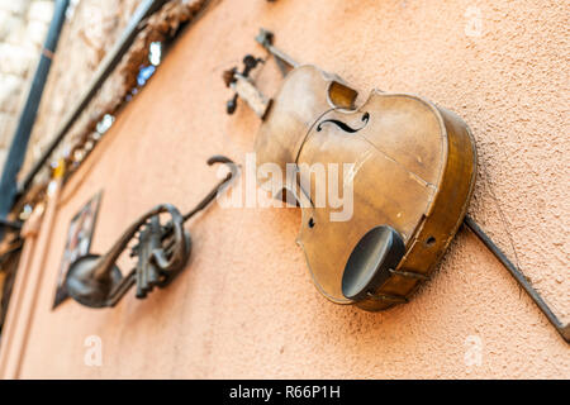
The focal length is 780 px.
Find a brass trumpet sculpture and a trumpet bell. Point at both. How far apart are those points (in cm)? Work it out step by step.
Brass trumpet sculpture: at (147, 251), depth ≈ 140.4 cm
Trumpet bell: at (90, 282), depth ≈ 154.1 cm
Offset in the image plane ≈ 15.4 cm
Depth offset = 154.1 − 140.4 = 13.7 cm
Distance = √(offset in the image plane² + depth offset²) = √(15.4² + 13.7²) = 20.6 cm
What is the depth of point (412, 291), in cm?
95.6
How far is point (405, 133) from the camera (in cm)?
94.0
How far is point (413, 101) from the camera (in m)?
0.942
